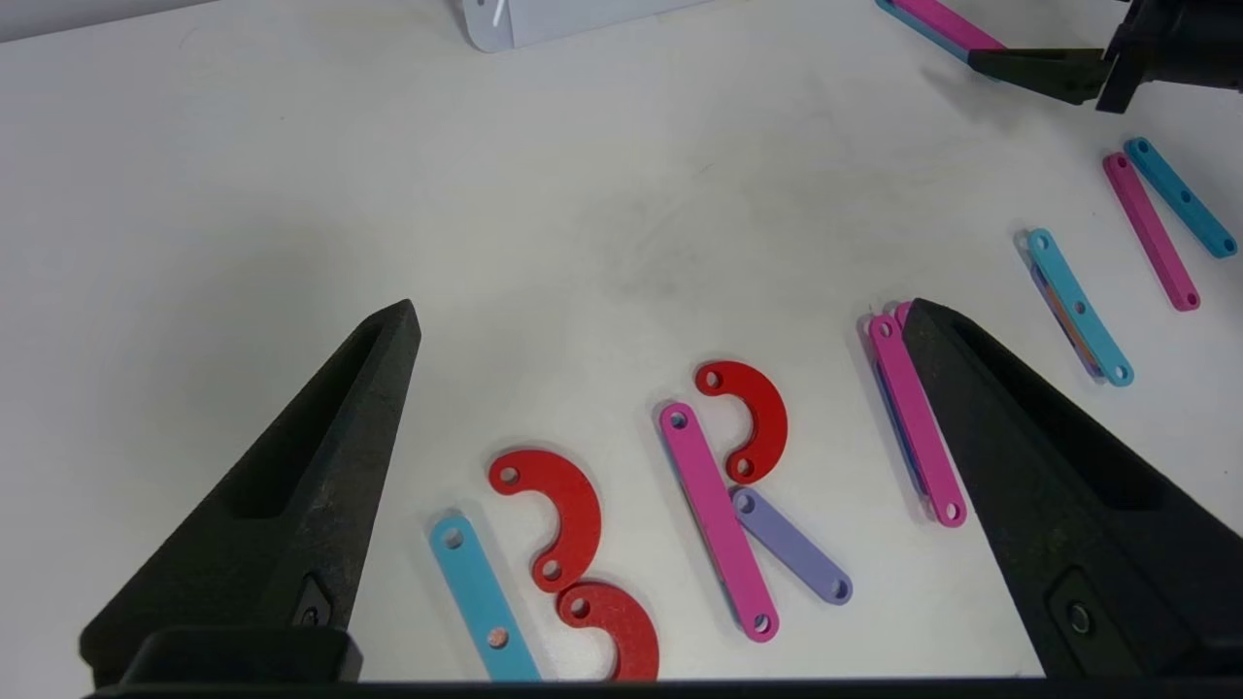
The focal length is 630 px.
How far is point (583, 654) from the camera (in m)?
0.31
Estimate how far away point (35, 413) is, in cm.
27.2
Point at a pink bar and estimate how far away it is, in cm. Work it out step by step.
Location: (1154, 239)
Endpoints: (1111, 154), (1190, 310)
Size in pixels = sqrt((1190 - 1111)^2 + (310 - 154)^2) = 175 px
Real size: about 12.6 cm
Distance = focal length * real size / size in pixels = 630 * 12.6 / 175 = 45.4 cm
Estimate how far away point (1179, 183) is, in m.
0.47
